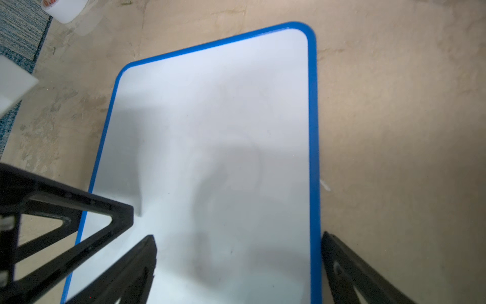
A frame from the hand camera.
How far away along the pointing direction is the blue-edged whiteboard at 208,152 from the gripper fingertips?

6.3 centimetres more.

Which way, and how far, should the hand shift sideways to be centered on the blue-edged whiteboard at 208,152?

It's 2.8 centimetres left.

